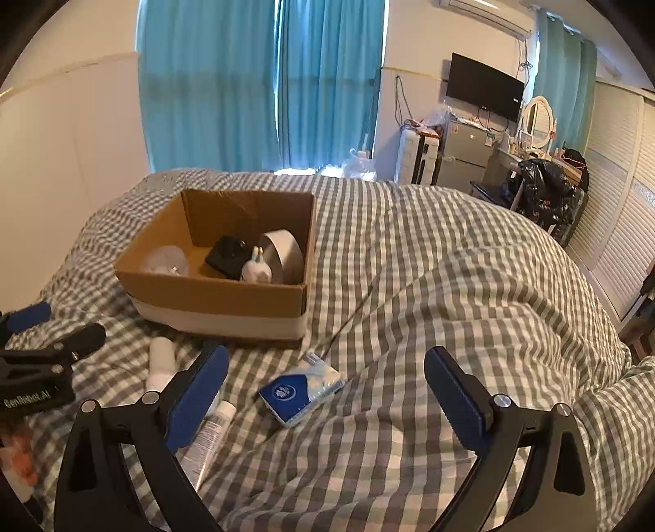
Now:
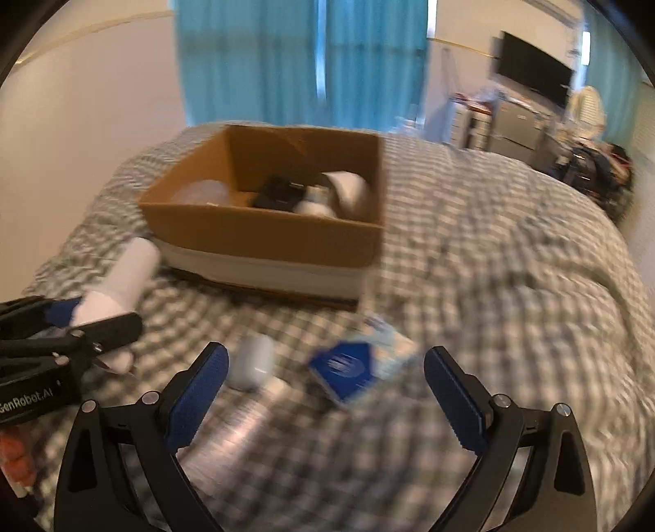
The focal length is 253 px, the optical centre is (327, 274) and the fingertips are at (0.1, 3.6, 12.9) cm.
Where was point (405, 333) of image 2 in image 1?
[334, 365]
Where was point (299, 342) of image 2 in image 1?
[252, 376]
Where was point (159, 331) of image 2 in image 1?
[137, 372]
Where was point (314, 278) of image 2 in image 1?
[258, 326]
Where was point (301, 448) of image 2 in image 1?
[258, 458]
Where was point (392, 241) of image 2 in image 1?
[328, 285]
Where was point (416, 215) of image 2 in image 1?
[350, 258]
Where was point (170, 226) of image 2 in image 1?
[141, 288]
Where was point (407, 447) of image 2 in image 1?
[334, 451]
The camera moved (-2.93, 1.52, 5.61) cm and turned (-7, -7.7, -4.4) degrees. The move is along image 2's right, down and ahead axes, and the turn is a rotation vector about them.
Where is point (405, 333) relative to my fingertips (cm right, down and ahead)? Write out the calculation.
Same point in image 1: (334, 365)
Lens distortion: too large to triangulate
Estimated depth ~ 21.1 cm
Right of the camera ~ 6.9 cm
Down from the camera ~ 5.1 cm
From the fingertips = (right, down, depth) - fingertips = (6.9, 5.1, 21.1) - (0.1, 3.6, 12.9) = (6.8, 1.5, 8.2) cm
If I closed now, would that point be between the fingertips? no
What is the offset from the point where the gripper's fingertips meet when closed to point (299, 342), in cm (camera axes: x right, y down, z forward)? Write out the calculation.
Same point in image 1: (252, 376)
Lens distortion: too large to triangulate
Estimated depth ~ 22.3 cm
Right of the camera ~ -2.5 cm
Down from the camera ~ 6.2 cm
From the fingertips = (right, down, depth) - fingertips = (-2.5, 6.2, 22.3) - (0.1, 3.6, 12.9) = (-2.6, 2.6, 9.4) cm
If I closed now, would that point be between the fingertips? no
